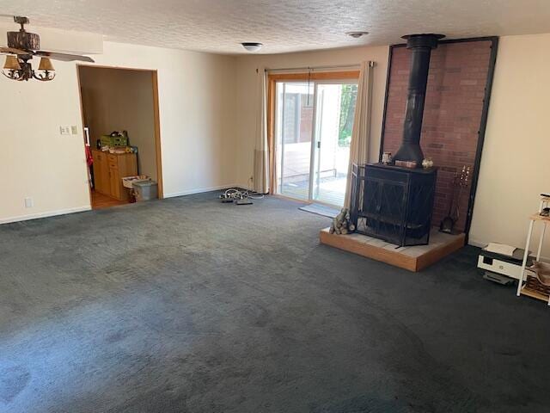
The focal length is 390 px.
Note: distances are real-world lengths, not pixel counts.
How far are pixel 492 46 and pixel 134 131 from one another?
5577 mm

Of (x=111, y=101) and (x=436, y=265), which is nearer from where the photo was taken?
(x=436, y=265)

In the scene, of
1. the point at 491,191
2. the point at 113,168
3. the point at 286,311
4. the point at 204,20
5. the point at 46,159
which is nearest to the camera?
the point at 286,311

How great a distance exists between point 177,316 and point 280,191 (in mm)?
4343

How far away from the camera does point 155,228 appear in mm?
5094

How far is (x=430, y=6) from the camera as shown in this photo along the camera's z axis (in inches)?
115

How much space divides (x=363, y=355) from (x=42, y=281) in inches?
112

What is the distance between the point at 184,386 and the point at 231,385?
0.27 m

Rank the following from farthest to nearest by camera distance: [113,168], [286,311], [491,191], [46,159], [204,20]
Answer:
[113,168] → [46,159] → [491,191] → [204,20] → [286,311]

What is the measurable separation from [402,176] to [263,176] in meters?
3.19

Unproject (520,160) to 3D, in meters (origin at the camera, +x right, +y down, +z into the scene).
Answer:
(2.64, -0.49, 4.23)

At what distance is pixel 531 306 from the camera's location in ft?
10.8

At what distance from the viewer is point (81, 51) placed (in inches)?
194

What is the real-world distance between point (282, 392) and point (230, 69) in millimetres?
6072

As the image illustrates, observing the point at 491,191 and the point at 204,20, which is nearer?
the point at 204,20

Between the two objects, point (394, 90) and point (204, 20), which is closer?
point (204, 20)

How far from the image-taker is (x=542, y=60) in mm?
3982

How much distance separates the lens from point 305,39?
464cm

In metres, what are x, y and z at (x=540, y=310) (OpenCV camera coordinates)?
(2.18, 0.85, 3.24)

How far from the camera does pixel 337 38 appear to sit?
454 cm

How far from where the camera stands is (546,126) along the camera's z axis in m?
4.03

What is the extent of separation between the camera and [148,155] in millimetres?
6805

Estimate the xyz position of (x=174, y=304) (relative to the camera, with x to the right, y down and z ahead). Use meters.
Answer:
(-0.82, 0.79, 3.20)
